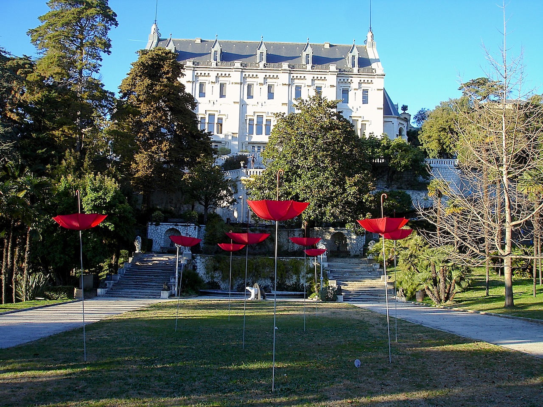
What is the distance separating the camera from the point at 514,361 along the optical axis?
8.26 metres

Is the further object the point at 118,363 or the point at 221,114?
the point at 221,114

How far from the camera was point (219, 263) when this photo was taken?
28625 millimetres

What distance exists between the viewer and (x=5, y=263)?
20.4m

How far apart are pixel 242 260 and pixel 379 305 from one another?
389 inches

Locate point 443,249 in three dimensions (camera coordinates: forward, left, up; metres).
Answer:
(18.64, -6.77, -1.80)

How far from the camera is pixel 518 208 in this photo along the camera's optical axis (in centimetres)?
1666

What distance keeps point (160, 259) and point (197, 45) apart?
121 feet

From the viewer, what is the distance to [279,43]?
59.7 m

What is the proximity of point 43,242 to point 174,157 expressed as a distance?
1302 cm

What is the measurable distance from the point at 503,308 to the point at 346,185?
48.7 ft

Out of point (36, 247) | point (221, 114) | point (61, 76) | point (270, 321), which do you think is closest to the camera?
point (270, 321)

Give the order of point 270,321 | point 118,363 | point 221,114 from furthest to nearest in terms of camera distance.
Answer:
point 221,114 > point 270,321 > point 118,363

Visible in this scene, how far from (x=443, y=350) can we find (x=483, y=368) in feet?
4.98

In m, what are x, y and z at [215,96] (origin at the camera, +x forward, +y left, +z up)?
(54.91, 6.54, 12.51)

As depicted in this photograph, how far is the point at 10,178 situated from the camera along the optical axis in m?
19.3

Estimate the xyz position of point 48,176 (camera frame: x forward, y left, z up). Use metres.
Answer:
(29.39, 13.90, 1.70)

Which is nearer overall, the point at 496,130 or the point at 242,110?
the point at 496,130

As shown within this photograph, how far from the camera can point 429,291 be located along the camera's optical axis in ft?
68.3

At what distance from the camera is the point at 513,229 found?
16.8m

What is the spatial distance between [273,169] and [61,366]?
24.8 metres

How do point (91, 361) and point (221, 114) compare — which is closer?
point (91, 361)

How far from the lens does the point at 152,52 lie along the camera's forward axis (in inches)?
1410
